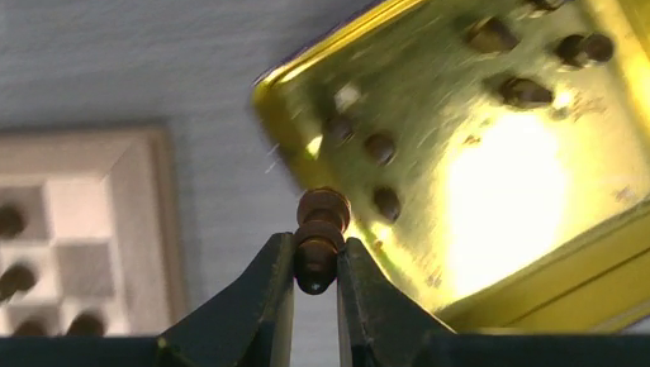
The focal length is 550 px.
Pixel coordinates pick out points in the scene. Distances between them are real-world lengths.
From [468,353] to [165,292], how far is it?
258 millimetres

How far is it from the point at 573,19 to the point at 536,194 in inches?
3.35

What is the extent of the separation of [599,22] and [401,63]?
0.310 ft

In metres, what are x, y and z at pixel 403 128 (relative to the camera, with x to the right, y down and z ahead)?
(0.039, -0.027, 0.272)

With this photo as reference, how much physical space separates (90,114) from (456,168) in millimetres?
190

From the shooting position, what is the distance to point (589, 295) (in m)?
0.27

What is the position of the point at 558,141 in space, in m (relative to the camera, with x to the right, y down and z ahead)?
(0.114, -0.021, 0.268)

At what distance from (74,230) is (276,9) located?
14.8 cm

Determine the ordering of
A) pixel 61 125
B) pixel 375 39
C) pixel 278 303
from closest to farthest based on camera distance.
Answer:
pixel 278 303
pixel 375 39
pixel 61 125

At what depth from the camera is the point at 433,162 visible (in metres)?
0.27

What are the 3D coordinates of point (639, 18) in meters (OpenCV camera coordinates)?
(0.144, -0.076, 0.249)

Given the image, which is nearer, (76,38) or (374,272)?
(374,272)

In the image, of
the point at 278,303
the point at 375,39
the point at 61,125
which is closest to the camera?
the point at 278,303

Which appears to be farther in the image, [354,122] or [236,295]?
[354,122]

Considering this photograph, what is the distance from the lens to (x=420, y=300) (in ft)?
0.94

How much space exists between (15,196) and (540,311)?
10.53 inches

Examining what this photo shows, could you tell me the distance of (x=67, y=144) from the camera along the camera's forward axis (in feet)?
0.85

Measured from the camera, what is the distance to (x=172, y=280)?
27.9cm

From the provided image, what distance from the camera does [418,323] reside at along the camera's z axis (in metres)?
0.09

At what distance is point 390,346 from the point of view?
0.07 metres

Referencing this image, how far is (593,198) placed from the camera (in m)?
0.27

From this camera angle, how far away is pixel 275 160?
28.2cm

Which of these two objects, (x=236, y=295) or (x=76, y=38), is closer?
(x=236, y=295)
